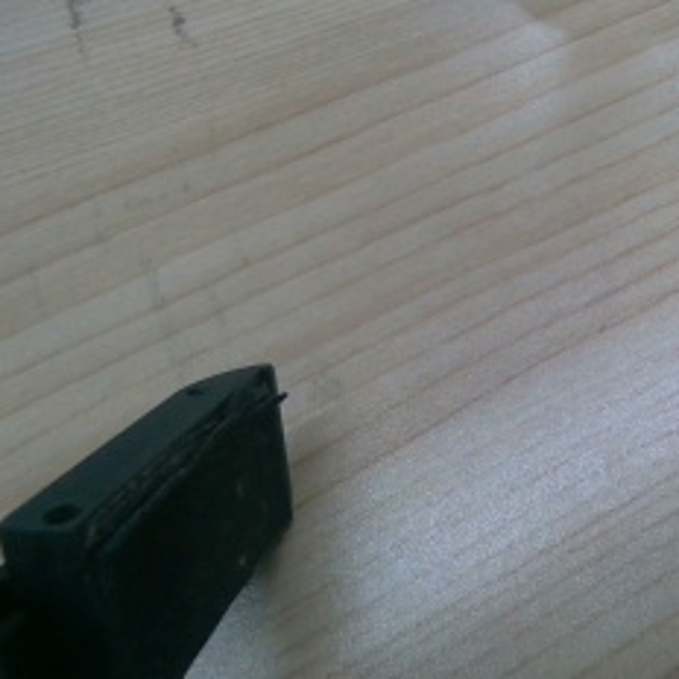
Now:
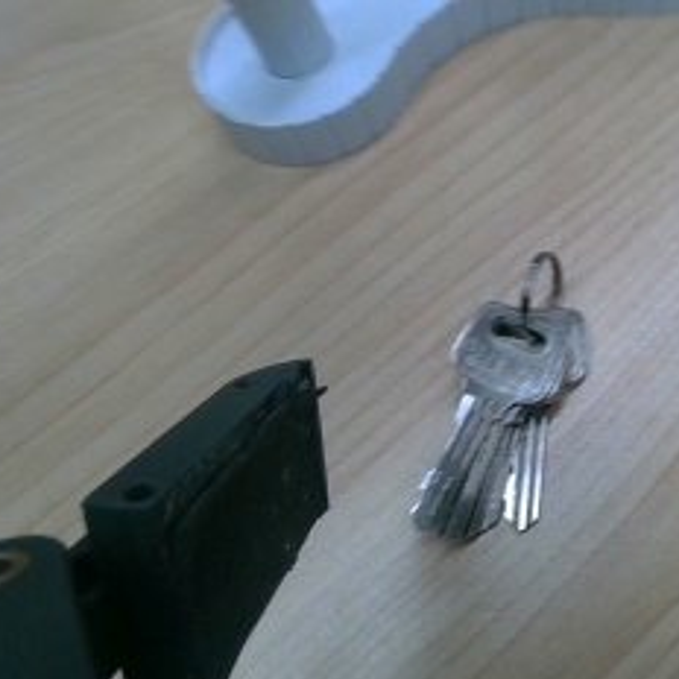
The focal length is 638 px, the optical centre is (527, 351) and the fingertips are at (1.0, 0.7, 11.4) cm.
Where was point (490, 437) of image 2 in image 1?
out of view
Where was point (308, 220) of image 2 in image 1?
[601, 30]
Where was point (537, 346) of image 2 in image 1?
out of view
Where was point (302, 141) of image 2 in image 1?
out of view
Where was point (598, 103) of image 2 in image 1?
out of view
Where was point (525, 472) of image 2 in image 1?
out of view
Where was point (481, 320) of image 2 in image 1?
out of view
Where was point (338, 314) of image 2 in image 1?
[632, 130]
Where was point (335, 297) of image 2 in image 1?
[629, 111]
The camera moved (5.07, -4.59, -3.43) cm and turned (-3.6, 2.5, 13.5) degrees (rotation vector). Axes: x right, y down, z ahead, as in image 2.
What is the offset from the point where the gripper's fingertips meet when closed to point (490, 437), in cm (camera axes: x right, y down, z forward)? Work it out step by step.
Match in image 1: out of view, so can't triangulate
Depth ≈ 13.9 cm
Right of the camera = (x - centre x) · depth / focal length = (490 - 527) · 13.9 / 638 = -0.8 cm
Down from the camera = (y - centre y) · depth / focal length = (437 - 351) · 13.9 / 638 = 1.9 cm
Offset = (right, down, depth) - fingertips = (-0.8, 1.9, 13.9) - (1.0, 0.7, 11.4) = (-1.8, 1.2, 2.5) cm
Between the fingers? no
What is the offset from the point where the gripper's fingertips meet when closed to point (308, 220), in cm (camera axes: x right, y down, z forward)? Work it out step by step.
Match in image 1: (601, 30)
Lens distortion: small
With the camera's turn undone = (601, 30) rotated by (3.6, -2.5, -13.5) degrees = (491, -27)
Shift in y = -27 - 220 = -247 px
Pixels from centre = -27 - 351 = -378 px
Depth = (focal length · move down - pixels from centre · move ahead) / shift = (638 · (-4.59) - (-378) · (-3.43)) / (-247) = (-2928.42 - 1296.54) / (-247) = -4224.96 / (-247) = 17.1 cm
Right of the camera = (x - centre x) · depth / focal length = (308 - 527) · 17.1 / 638 = -5.9 cm
Down from the camera = (y - centre y) · depth / focal length = (220 - 351) · 17.1 / 638 = -3.5 cm
Offset = (right, down, depth) - fingertips = (-5.9, -3.5, 17.1) - (1.0, 0.7, 11.4) = (-6.9, -4.2, 5.7) cm
Between the fingers? no
